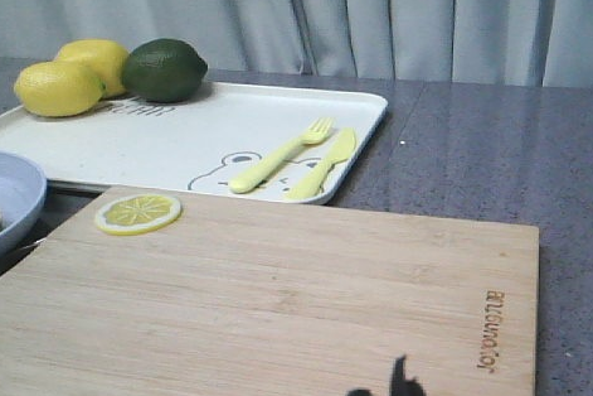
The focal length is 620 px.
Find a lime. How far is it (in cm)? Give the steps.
Position in the image: (165, 69)
Edge pixels: (149, 100), (179, 41)
Apparent size = √((179 − 149)² + (100 − 41)²) = 66 px
Physical size ≈ 7.1 cm
Depth = focal length × physical size ÷ apparent size = 620 × 7.1 ÷ 66 = 66.7 cm
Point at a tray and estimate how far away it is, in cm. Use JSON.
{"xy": [190, 145], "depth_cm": 59.3}
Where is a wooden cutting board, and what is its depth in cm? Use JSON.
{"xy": [184, 357], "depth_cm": 32.4}
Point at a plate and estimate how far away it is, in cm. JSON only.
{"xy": [10, 183], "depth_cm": 50.0}
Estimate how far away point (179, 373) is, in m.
0.314
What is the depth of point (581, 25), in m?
0.690
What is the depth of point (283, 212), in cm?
45.1
